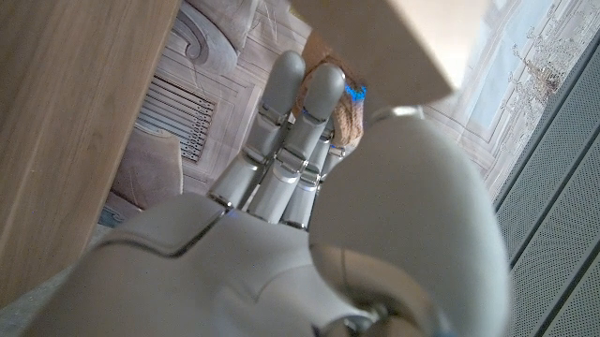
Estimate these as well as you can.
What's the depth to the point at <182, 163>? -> 48.5 centimetres.
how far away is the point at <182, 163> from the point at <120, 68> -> 19.8 centimetres.
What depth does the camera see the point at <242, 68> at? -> 46.6 centimetres.
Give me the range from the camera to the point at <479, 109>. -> 49.0 centimetres.
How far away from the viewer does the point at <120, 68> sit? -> 34.2 centimetres.
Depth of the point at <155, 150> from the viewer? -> 46.5 centimetres.
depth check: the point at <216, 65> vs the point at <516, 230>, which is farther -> The point at <516, 230>.
